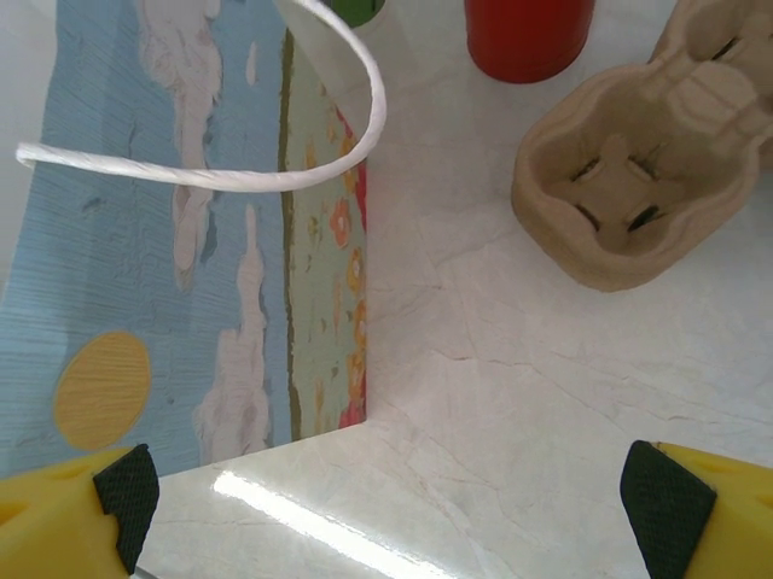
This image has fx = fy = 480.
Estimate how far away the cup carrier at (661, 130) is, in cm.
25.7
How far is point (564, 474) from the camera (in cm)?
30.8
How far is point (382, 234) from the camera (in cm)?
36.8
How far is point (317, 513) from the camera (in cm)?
34.1
